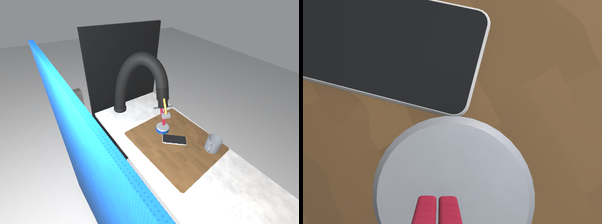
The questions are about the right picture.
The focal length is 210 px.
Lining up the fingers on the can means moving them 0.5 inches right and 0.3 inches up.
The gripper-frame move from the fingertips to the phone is 1.4 inches left, 2.7 inches up and 2.7 inches forward.
